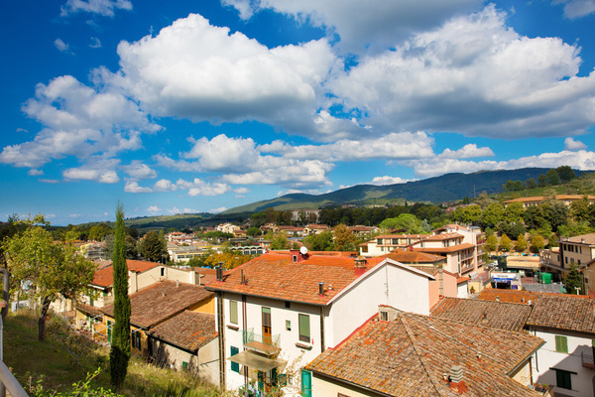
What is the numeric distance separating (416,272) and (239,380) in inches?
472

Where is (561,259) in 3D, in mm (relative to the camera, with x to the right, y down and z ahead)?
(48067, 11092, 64188)

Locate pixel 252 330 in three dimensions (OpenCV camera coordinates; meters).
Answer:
(-2.42, 7.10, 18.94)

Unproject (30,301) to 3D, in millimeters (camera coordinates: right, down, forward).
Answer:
(-23381, 8979, 30875)

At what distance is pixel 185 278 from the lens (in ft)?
112

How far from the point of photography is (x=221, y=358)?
20.7 m

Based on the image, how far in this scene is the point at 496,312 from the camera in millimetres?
25875

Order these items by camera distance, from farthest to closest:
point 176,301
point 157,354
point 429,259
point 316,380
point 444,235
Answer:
1. point 444,235
2. point 429,259
3. point 176,301
4. point 157,354
5. point 316,380

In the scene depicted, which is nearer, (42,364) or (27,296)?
(42,364)

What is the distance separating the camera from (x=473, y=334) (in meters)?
16.6

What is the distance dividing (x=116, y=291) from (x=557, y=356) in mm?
27295

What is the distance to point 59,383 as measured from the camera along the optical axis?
1283 cm

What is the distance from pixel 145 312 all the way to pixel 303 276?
14.5 metres

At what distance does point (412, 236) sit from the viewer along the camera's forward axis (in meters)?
79.7

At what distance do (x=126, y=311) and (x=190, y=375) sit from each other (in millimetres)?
5716

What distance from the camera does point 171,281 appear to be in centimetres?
3272

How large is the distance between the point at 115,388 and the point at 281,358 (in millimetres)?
7293

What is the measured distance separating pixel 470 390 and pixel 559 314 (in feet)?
57.2

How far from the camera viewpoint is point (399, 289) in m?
19.8

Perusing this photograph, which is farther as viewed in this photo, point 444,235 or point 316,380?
point 444,235

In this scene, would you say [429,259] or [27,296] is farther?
[429,259]

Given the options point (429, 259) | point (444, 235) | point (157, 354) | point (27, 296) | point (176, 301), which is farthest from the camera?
point (444, 235)

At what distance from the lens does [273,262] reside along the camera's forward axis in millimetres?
22625
